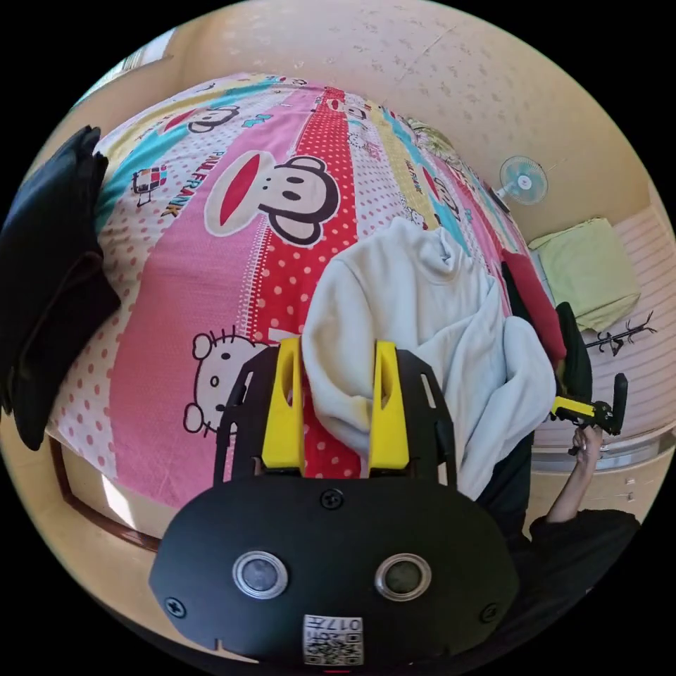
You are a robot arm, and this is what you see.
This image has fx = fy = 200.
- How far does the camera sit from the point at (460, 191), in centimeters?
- Maybe 74.0 cm.
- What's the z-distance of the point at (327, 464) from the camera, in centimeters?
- It's about 21.2 cm away.
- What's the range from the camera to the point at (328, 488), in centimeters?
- Around 4.9 cm.
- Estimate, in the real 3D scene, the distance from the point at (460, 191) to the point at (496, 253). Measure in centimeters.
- About 40.5 cm apart.
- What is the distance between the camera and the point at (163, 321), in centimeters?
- The point at (163, 321) sits about 17.0 cm away.
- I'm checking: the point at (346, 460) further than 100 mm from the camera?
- Yes.
